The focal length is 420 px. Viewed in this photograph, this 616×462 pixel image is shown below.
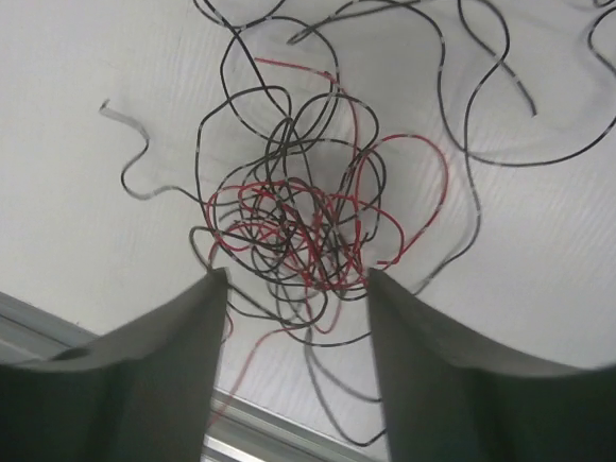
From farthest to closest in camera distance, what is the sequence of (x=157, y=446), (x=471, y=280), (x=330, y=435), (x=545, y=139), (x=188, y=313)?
(x=330, y=435) > (x=471, y=280) > (x=545, y=139) > (x=188, y=313) > (x=157, y=446)

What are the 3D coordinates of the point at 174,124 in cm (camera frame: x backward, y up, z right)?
(-23.7, 6.2, -7.7)

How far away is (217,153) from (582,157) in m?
0.193

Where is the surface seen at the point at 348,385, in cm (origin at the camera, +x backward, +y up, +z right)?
(-26.5, -9.8, 2.6)

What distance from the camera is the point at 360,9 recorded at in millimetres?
209

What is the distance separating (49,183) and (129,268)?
73 mm

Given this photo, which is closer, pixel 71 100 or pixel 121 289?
pixel 71 100

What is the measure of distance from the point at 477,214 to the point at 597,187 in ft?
0.195

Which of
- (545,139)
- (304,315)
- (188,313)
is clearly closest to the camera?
(188,313)

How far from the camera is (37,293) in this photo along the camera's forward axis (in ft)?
0.925

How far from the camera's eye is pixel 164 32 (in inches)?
8.87

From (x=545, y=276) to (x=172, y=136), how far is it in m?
0.224

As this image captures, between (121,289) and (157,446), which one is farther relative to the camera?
(121,289)

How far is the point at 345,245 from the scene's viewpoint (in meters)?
0.239

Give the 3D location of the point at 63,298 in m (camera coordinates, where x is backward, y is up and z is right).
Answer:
(-0.279, -0.046, -0.168)

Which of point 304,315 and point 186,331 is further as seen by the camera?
point 304,315

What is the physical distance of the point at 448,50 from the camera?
20.8 cm

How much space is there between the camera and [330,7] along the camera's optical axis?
21.1 centimetres

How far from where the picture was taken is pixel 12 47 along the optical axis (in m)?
0.240

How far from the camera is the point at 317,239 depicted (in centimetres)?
23.8

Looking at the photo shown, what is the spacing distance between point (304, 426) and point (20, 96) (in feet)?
0.904

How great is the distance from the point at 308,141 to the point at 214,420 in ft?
0.663

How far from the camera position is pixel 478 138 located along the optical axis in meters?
0.216
